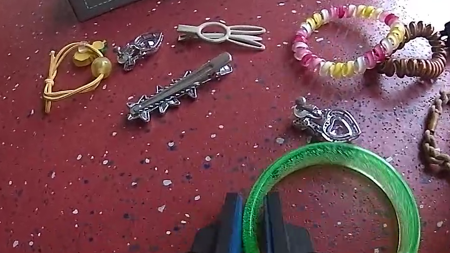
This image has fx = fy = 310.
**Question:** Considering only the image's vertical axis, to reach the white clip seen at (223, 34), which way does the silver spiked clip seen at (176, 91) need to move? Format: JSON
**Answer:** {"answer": "up"}

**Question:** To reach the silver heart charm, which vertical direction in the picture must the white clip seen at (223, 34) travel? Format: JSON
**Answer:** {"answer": "down"}

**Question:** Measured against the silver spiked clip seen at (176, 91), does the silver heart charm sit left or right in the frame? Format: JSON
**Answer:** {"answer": "right"}

